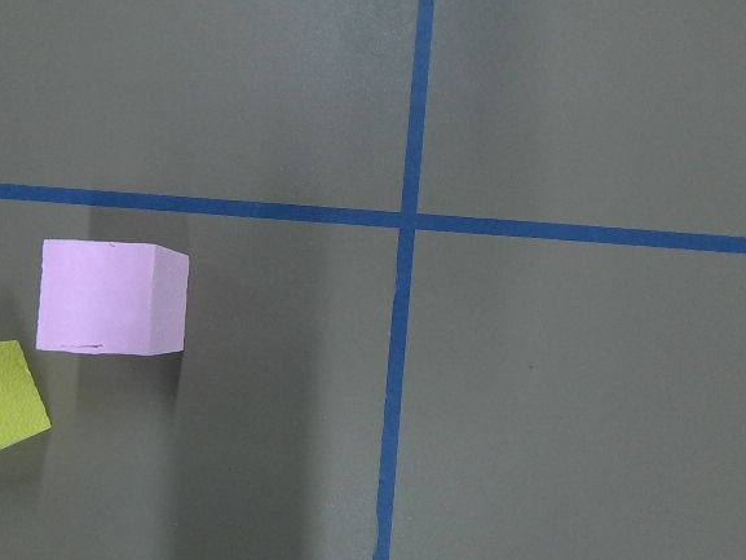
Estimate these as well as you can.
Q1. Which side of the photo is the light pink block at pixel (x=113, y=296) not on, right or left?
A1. right

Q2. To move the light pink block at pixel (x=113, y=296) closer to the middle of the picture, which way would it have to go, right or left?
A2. right

